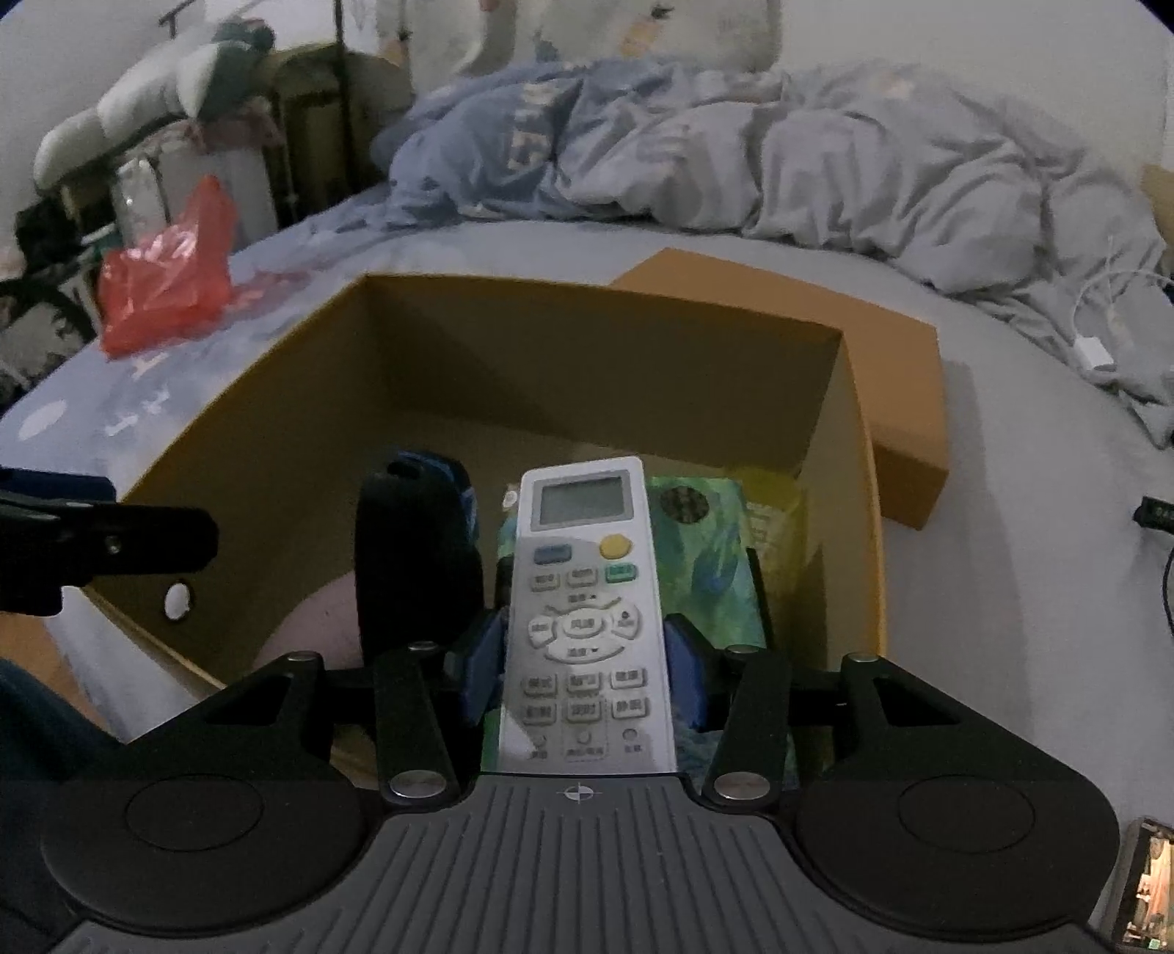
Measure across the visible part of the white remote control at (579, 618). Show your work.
Actual span ≈ 3.6 cm
Edges: (510, 622), (660, 614)
Span in the image = √((660 - 510)² + (622 - 614)²) = 150 px
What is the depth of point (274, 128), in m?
0.979
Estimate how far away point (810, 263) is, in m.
0.643
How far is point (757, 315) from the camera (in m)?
0.256
